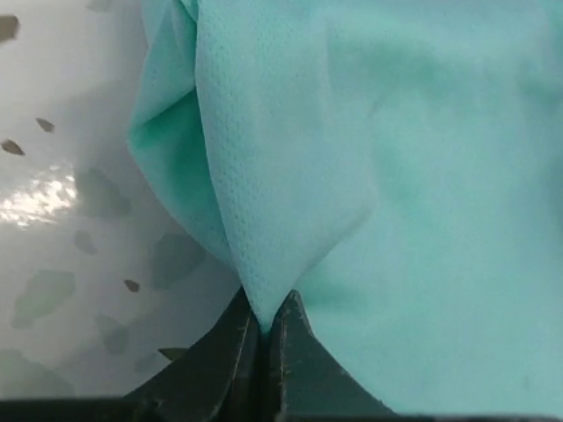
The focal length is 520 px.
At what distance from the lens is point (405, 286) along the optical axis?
188 mm

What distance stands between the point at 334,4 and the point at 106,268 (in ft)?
0.358

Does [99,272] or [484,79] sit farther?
[484,79]

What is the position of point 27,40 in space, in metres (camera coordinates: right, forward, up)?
(-0.077, 0.161, 0.052)

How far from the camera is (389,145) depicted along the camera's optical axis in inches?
7.39

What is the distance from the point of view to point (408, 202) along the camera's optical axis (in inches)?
7.62

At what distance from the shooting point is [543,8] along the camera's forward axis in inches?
9.29

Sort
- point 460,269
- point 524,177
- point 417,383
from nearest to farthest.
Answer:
point 417,383, point 460,269, point 524,177

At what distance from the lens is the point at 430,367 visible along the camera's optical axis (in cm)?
19.2

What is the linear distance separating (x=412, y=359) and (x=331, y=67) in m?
0.106

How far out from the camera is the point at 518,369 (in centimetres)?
21.9

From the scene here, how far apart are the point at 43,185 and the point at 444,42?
5.89 inches

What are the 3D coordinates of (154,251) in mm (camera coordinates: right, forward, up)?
(-42, 175, -13)

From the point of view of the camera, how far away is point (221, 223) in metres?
0.140

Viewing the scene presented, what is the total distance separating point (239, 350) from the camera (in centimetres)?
9.6

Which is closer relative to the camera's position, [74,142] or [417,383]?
[74,142]

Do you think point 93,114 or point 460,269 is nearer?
point 93,114

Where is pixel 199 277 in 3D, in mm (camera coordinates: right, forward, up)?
(-28, 181, -23)

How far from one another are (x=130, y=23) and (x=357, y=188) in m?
0.094

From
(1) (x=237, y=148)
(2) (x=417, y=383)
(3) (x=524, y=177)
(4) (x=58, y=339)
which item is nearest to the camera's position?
(1) (x=237, y=148)

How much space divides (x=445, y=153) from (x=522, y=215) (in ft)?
0.184

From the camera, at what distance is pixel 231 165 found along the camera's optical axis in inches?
4.93

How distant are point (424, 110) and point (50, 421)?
18.6 centimetres
